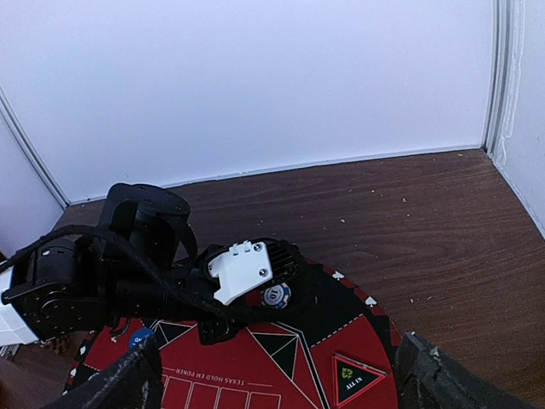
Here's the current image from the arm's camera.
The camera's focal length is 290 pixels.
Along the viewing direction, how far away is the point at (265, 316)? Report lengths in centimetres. 30.6 cm
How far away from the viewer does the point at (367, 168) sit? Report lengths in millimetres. 539 mm
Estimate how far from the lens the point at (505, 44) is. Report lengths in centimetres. 36.8 cm
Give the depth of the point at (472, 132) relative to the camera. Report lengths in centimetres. 51.6 cm
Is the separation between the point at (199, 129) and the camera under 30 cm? nope
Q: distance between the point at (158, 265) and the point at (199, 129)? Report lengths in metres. 0.418 m
